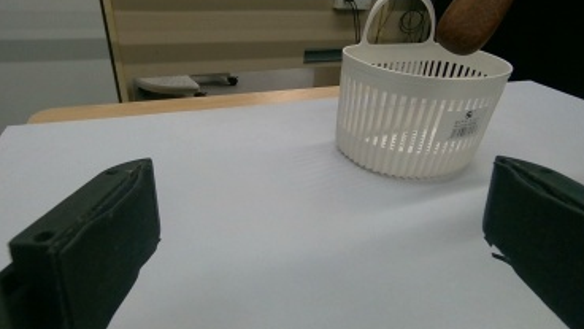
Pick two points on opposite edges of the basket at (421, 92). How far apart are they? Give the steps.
Actual span ≈ 15.2 cm
Edge pixels: (345, 47), (480, 139)
Span in the image = √((480 - 345)² + (139 - 47)²) = 163 px
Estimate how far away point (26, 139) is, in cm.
34.3
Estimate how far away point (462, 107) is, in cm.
28.1
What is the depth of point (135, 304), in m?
0.194
